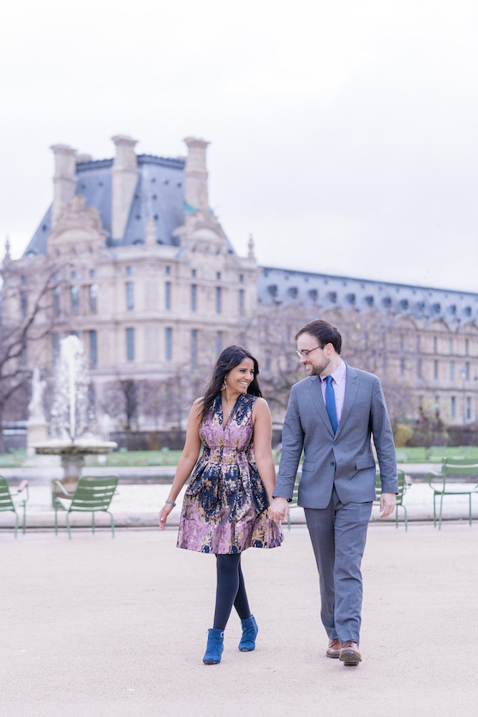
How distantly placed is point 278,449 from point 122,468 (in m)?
11.5

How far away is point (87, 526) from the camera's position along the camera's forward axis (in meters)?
15.0

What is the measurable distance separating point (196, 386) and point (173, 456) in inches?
402

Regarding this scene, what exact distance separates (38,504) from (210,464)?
1317cm

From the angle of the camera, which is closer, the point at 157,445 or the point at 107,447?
the point at 107,447

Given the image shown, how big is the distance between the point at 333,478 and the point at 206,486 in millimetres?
741

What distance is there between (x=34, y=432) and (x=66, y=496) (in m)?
31.4

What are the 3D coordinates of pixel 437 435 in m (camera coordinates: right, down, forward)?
(8.64, 3.36, 48.39)

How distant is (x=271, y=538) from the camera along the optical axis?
6.45 m

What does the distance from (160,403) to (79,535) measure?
5640 centimetres

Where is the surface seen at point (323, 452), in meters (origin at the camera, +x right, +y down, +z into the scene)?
(0.48, 0.54, 6.37)

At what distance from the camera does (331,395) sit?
21.3ft

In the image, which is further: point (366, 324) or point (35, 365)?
point (35, 365)

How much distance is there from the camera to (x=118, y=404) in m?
76.7

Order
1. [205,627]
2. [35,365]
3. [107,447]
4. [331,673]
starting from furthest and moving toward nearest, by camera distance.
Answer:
[35,365] → [107,447] → [205,627] → [331,673]

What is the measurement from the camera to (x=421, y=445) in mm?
49798

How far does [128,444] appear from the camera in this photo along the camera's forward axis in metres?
50.1

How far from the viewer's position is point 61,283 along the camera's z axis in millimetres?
52608

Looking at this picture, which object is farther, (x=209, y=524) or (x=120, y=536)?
(x=120, y=536)

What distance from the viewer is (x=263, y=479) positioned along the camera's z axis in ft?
21.5

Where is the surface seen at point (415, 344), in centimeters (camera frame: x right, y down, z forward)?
(1128, -88, 7114)

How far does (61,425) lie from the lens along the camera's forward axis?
6043 cm

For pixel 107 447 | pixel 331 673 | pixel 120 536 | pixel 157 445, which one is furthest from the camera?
pixel 157 445
